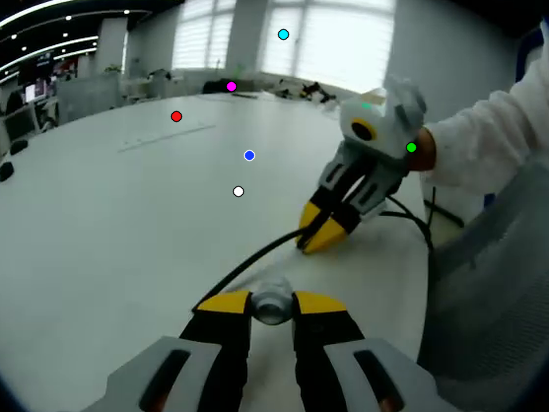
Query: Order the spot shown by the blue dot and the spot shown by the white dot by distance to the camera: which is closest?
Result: the spot shown by the white dot
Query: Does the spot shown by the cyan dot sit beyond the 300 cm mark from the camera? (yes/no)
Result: no
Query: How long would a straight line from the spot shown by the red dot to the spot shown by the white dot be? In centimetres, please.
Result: 50.1 cm
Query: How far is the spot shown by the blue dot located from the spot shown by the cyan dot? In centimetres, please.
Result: 265.6 cm
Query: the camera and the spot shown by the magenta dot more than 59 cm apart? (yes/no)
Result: yes
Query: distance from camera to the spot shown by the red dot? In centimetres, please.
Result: 60.5 cm
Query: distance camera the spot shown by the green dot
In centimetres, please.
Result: 17.0 cm
